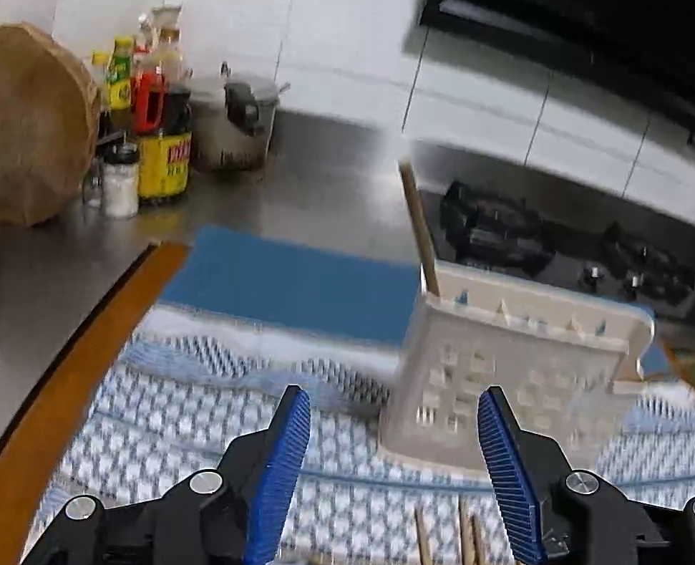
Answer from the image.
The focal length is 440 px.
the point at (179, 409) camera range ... 13 in
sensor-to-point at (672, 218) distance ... 42 in
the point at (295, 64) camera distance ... 38 in
